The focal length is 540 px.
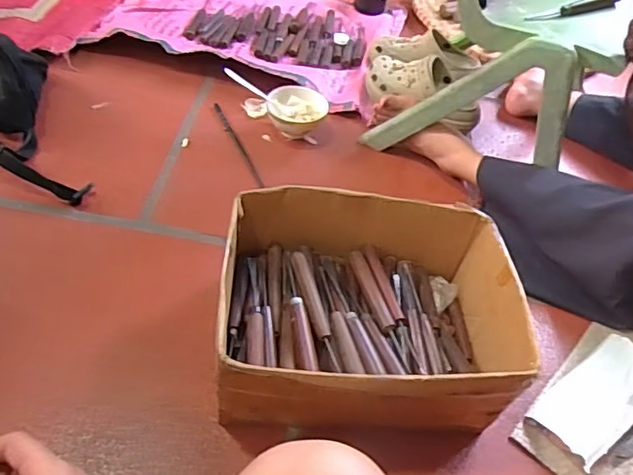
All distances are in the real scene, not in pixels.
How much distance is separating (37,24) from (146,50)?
268 mm

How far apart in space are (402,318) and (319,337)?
106mm

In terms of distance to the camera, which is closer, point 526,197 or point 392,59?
point 526,197

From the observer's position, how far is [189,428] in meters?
0.61

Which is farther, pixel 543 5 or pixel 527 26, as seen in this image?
pixel 543 5

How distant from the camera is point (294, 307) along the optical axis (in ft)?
2.13

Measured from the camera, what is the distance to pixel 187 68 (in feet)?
3.65

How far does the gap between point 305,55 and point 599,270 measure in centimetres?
75.8

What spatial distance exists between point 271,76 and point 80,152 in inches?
14.92

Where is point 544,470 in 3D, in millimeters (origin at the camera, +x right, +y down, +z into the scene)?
(268, 274, 635)

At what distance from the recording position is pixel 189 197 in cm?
83.8

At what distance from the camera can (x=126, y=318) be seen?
2.644ft

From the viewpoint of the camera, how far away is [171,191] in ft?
2.78

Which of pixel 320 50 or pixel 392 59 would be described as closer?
pixel 392 59

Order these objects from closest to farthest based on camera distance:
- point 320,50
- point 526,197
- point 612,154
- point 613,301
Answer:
point 613,301 < point 526,197 < point 612,154 < point 320,50

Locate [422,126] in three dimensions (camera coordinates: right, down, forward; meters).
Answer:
(0.184, -0.193, 0.943)

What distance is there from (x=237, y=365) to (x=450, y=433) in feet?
1.03

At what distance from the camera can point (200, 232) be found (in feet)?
2.59

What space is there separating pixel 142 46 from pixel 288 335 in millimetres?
794

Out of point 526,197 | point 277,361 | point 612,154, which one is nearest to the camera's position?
point 277,361

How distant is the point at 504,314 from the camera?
0.62m

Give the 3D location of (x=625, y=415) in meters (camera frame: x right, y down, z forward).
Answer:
(0.376, 0.216, 0.657)

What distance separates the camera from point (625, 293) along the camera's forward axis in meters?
0.76
